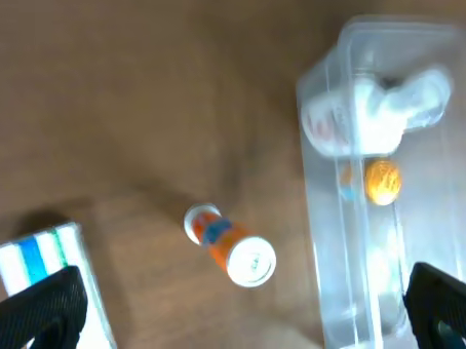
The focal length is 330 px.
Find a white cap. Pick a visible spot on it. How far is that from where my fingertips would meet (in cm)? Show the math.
Where the fingertips would meet: at (246, 282), depth ≈ 9.5 cm
White cap: at (251, 257), depth ≈ 18.0 cm
Ahead = object depth − fingertip depth = 18.0 − 9.5 = 8.5 cm
Right of the fingertips ≈ 0.2 cm
Down from the fingertips ≈ 1.6 cm
Distance = √(ahead² + right² + down²) = √(8.5² + 0.2² + 1.6²) = 8.7 cm
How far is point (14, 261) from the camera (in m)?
0.238
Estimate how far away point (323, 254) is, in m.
0.347
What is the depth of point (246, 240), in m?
0.178
